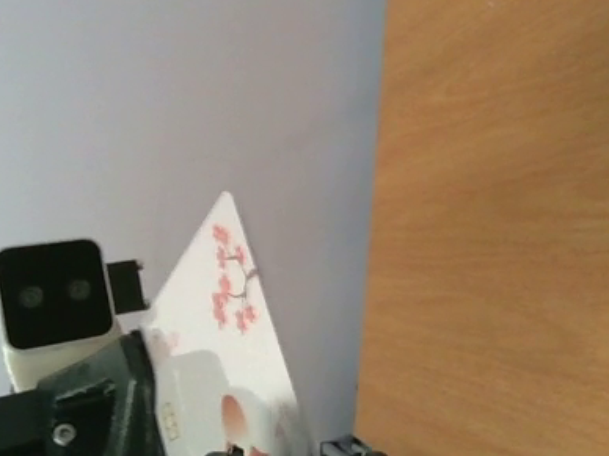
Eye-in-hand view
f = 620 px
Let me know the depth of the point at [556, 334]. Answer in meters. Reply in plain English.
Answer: The point at [556, 334] sits about 0.386 meters away.
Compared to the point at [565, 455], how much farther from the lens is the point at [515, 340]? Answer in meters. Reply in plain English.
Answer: Depth difference is 0.057 meters.
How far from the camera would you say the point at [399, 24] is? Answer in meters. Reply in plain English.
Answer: Depth: 0.660 meters.
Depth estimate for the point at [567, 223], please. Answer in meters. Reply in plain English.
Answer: It's roughly 0.389 meters from the lens.
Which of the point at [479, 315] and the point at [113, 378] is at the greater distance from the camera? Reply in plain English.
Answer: The point at [479, 315] lies farther out.
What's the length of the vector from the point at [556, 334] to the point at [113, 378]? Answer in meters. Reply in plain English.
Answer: The distance is about 0.305 meters.
